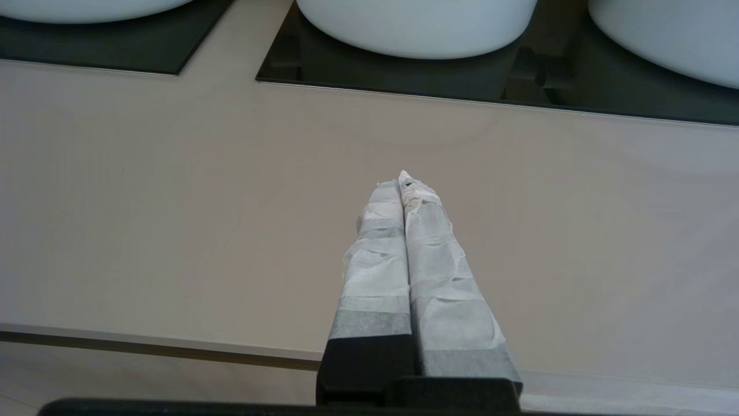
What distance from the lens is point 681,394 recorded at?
0.23m

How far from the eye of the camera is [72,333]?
23.8 centimetres

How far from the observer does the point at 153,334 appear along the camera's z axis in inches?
9.31
